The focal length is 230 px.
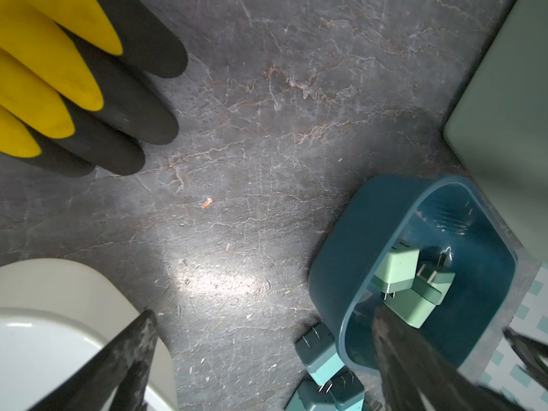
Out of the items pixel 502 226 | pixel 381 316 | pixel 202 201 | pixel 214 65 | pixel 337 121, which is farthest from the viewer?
pixel 502 226

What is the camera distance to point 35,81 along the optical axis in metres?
0.091

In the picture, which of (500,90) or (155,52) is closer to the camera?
(155,52)

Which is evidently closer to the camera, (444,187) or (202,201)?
(202,201)

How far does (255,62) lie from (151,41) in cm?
6.8

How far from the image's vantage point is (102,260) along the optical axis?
0.482 feet

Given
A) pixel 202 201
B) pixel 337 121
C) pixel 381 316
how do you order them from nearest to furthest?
pixel 381 316
pixel 202 201
pixel 337 121

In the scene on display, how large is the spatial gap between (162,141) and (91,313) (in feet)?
0.295

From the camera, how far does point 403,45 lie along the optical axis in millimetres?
200

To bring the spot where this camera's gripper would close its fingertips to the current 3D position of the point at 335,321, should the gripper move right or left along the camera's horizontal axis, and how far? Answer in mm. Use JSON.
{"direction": "right", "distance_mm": 50}

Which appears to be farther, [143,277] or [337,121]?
[337,121]

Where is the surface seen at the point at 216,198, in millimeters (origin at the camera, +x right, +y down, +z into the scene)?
(-43, -5, 168)

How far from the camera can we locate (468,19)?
222 mm

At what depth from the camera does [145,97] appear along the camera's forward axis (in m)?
0.116

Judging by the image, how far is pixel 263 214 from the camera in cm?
18.9

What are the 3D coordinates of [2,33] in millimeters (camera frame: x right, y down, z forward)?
(-102, -61, 80)

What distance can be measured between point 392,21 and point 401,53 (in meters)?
0.026

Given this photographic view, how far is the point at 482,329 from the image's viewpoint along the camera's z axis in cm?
28.9

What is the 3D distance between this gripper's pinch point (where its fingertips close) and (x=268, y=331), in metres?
0.149

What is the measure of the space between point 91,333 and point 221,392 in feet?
0.584

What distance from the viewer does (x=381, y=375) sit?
9.6cm

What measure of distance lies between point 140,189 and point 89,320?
7.3cm

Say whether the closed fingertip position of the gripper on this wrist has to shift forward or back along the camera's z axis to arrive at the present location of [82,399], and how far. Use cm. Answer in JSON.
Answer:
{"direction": "back", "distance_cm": 3.8}

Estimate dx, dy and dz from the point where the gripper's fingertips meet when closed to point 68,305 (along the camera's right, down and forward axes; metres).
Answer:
(-0.087, -0.007, 0.002)

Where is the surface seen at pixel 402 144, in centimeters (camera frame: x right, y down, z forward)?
(12.6, -5.7, 23.3)

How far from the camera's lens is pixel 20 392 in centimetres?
9.2

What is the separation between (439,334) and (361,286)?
0.239 meters
